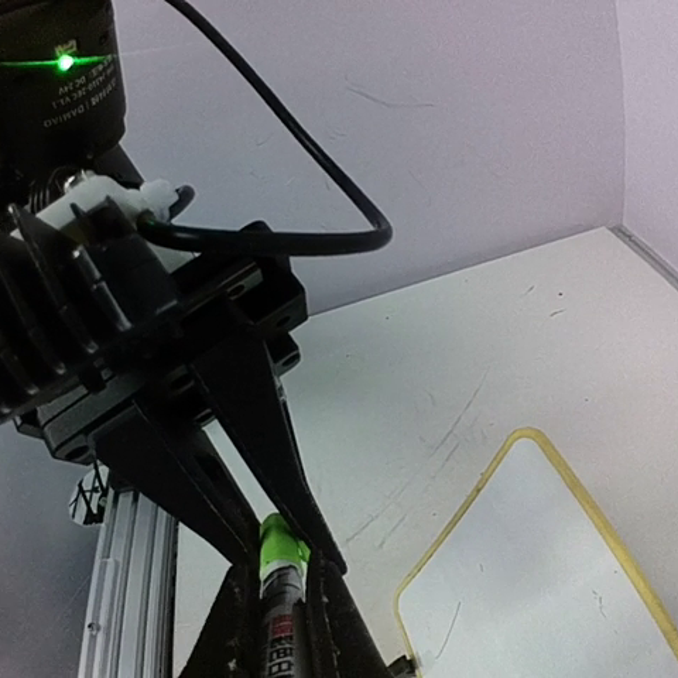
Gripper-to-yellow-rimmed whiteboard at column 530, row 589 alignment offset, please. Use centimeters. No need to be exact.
14 centimeters right, 14 centimeters down.
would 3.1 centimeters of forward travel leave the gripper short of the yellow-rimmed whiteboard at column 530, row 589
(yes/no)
Yes.
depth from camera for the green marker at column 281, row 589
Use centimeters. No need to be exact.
8 centimeters.
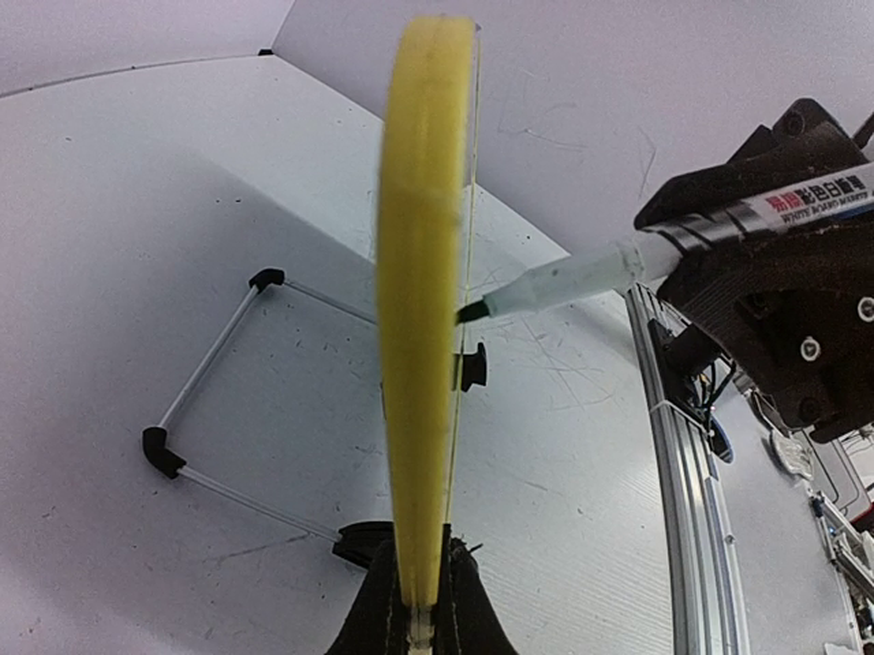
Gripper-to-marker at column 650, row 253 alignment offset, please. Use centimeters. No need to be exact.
4 centimeters right, 6 centimeters up.
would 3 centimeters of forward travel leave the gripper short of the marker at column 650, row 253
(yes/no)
No.
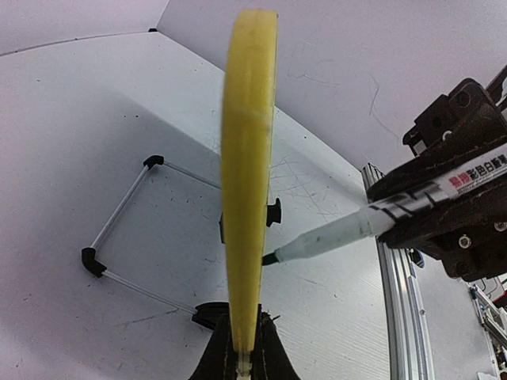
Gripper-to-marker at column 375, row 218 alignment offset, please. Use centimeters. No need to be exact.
4 centimeters right, 5 centimeters up.
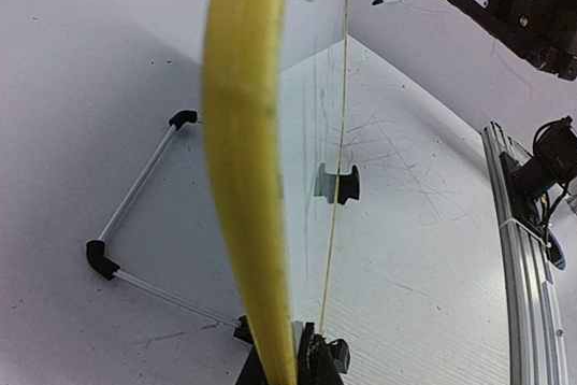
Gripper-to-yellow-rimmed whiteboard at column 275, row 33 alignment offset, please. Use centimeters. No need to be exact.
0 centimeters left, 8 centimeters up.
